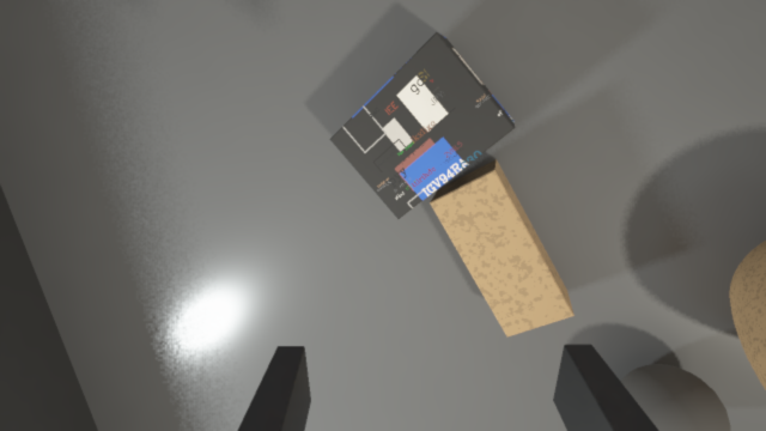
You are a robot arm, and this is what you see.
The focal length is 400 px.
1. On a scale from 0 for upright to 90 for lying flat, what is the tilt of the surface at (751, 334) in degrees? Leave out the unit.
7
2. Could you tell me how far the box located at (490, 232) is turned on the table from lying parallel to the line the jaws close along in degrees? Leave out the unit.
59
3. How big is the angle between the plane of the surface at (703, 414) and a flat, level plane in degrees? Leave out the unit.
49
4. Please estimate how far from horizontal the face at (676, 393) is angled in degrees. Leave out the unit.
66
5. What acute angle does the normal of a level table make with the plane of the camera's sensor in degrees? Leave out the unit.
65
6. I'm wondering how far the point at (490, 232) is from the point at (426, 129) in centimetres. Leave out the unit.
8
